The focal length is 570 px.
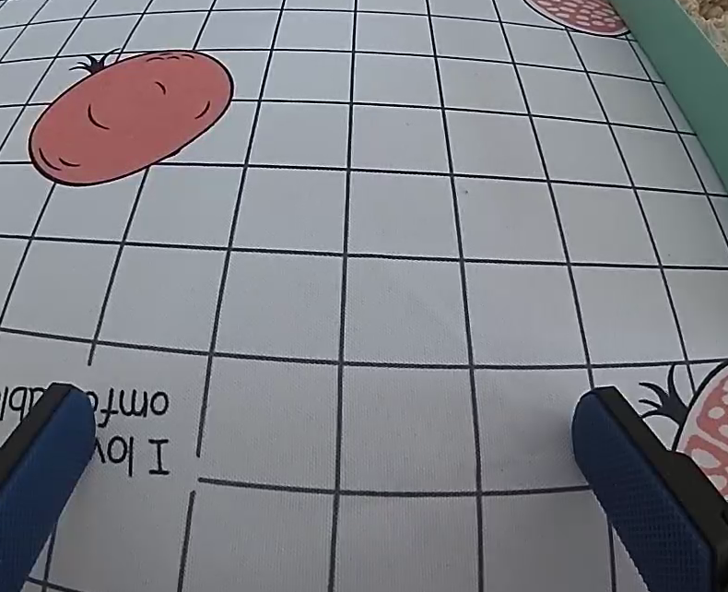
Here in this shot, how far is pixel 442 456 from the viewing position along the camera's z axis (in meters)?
0.115

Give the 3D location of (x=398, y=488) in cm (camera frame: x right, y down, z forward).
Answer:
(0.7, 3.9, 11.1)

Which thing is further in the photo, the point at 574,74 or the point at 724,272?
the point at 574,74

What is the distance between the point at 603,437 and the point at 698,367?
1.92 inches

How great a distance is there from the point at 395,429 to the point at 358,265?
42 millimetres

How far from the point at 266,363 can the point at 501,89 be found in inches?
4.77

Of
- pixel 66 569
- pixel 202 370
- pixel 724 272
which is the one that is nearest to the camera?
pixel 66 569

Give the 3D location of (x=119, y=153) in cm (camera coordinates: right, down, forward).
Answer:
(-7.4, -4.2, 15.5)

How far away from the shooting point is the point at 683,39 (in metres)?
0.167

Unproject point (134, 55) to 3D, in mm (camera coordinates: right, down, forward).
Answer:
(-84, -87, 182)

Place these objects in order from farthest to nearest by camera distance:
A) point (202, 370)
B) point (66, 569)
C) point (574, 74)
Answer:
1. point (574, 74)
2. point (202, 370)
3. point (66, 569)

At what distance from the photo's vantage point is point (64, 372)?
11.9 centimetres

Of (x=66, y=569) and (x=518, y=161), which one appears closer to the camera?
(x=66, y=569)

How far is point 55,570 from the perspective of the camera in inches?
3.74

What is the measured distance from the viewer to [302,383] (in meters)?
0.122

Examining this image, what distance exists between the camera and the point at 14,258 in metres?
0.134

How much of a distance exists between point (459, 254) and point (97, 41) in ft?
0.532

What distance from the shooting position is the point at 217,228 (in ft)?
0.467

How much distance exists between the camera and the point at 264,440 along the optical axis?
0.376 ft

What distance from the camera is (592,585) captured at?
100mm

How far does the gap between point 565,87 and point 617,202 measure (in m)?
0.054

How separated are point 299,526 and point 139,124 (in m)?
0.128

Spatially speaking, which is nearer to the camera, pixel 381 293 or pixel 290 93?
pixel 381 293
